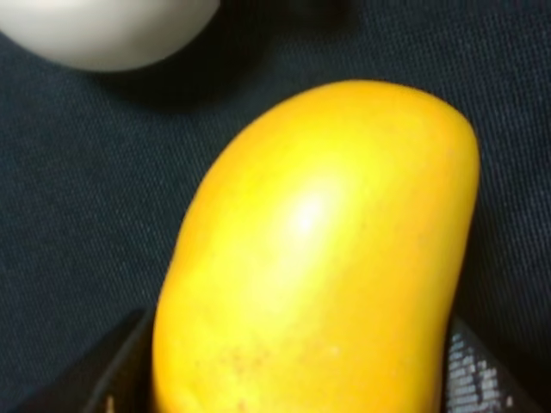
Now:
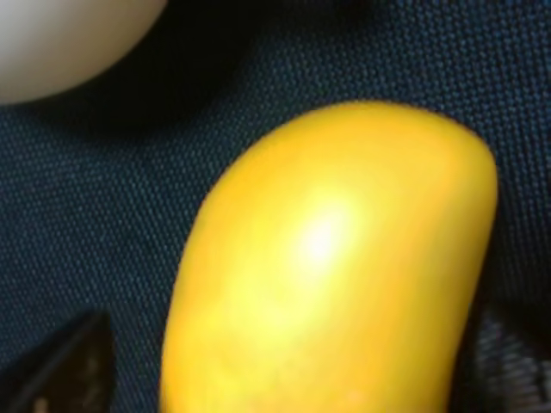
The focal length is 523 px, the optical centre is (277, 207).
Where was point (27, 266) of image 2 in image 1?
[106, 203]
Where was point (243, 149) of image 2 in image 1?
[262, 113]
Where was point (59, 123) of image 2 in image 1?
[136, 98]
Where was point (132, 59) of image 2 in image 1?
[188, 53]
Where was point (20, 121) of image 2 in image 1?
[108, 97]
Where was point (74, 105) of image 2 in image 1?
[147, 85]
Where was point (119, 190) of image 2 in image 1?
[175, 144]
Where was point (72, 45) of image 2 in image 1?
[167, 27]
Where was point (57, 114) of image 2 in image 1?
[134, 92]
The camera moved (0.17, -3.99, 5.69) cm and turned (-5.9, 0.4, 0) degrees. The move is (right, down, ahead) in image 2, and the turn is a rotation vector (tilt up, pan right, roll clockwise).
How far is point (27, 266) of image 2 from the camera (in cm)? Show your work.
Same point in image 1: (106, 203)
Lens distortion: small
Without the rotation = (106, 203) rotated by (5.9, -0.4, 0) degrees = (101, 149)
Shift in y = 149 − 266 = -117 px
Pixels from centre = 149 − 207 = -58 px
Depth = (focal length × move down − pixels from centre × move ahead) ÷ shift = (523 × (-3.99) − (-58) × 5.69) ÷ (-117) = (-2086.77 − (-330.02)) ÷ (-117) = -1756.75 ÷ (-117) = 15.0 cm
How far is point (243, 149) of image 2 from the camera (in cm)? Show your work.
Same point in image 1: (262, 113)
Lens distortion: small
Without the rotation = (262, 113) rotated by (5.9, -0.4, 0) degrees = (258, 56)
Shift in y = 56 − 149 = -93 px
Pixels from centre = 56 − 207 = -151 px
Depth = (focal length × move down − pixels from centre × move ahead) ÷ shift = (523 × (-3.99) − (-151) × 5.69) ÷ (-93) = (-2086.77 − (-859.19)) ÷ (-93) = -1227.58 ÷ (-93) = 13.2 cm
